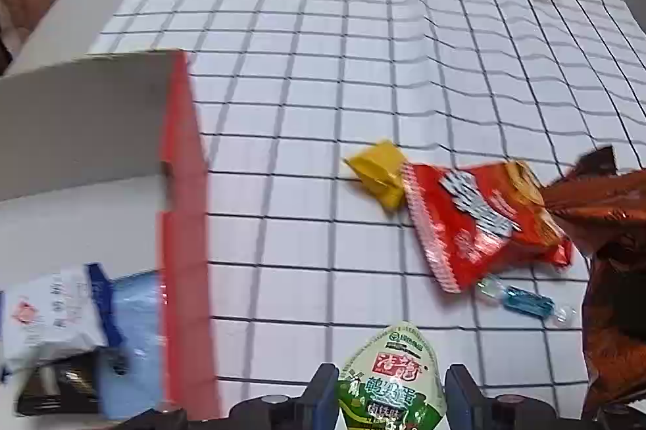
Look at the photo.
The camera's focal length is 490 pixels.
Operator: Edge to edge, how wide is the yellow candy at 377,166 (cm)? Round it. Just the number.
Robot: 4
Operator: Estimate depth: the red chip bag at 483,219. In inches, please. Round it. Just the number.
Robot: 12
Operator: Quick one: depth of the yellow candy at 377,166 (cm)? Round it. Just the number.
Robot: 34
